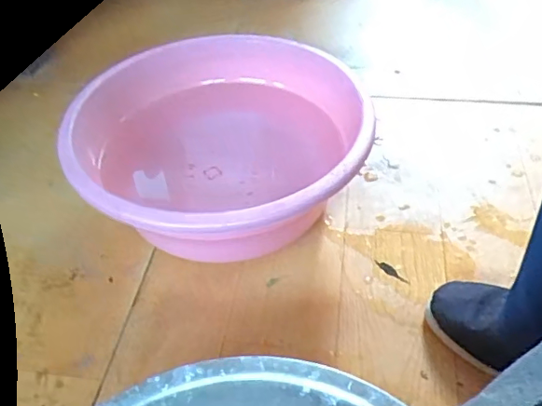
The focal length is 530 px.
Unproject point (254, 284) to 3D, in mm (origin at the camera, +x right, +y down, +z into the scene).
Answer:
(-20, 98, 632)

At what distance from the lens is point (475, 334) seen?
52.2 cm

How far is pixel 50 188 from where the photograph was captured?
77.0cm

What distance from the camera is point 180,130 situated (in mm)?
752

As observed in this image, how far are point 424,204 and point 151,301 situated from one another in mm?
386

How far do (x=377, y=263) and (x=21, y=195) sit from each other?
1.762 feet

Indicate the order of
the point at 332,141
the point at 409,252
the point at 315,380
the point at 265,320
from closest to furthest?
the point at 315,380, the point at 265,320, the point at 409,252, the point at 332,141

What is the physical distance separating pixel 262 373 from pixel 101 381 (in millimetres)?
215

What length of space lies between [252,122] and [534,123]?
0.448 metres

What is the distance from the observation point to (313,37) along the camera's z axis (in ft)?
3.959

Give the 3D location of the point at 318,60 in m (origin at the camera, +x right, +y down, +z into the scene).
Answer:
(0.066, -0.197, 0.731)

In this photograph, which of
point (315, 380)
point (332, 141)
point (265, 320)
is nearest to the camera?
point (315, 380)

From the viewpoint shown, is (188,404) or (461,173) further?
(461,173)

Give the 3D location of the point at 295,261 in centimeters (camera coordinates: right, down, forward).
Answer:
(3.0, 7.1, 64.7)

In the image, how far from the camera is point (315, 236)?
2.201 ft

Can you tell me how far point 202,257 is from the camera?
633 mm

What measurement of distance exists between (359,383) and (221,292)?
24.5cm

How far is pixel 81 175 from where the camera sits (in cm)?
58.1

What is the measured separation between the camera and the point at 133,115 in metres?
0.733

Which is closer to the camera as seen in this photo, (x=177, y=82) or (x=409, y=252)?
(x=409, y=252)

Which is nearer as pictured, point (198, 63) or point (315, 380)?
point (315, 380)

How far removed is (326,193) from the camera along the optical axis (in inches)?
21.72

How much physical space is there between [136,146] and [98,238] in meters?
0.134
